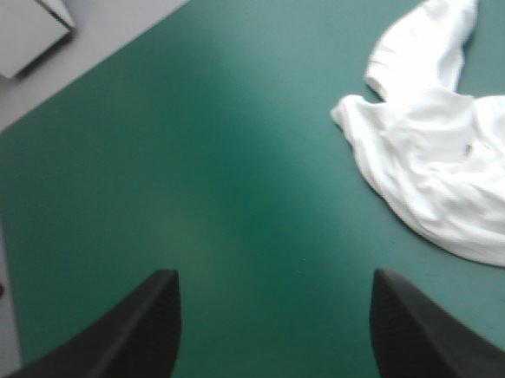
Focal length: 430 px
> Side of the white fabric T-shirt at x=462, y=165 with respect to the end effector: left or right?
Right.
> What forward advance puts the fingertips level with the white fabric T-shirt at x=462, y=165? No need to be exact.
~29 centimetres.
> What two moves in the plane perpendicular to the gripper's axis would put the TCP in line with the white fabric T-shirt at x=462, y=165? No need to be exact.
Right 18 centimetres / down 5 centimetres.
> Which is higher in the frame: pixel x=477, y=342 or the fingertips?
The fingertips.
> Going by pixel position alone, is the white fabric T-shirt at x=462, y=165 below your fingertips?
No.
